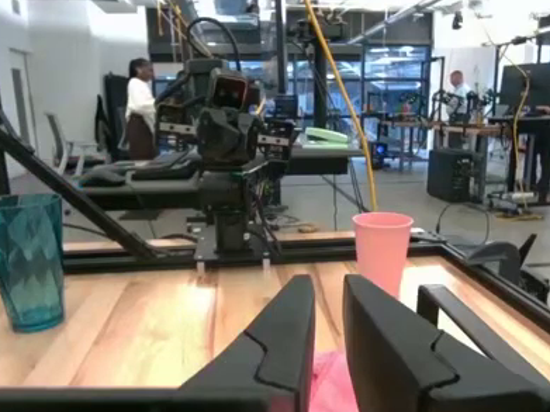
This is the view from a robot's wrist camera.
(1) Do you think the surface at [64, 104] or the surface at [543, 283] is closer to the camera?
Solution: The surface at [543, 283]
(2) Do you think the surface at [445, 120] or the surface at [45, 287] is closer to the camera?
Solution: The surface at [45, 287]
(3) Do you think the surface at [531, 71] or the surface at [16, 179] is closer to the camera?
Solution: The surface at [16, 179]
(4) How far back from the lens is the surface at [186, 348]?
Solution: 514mm
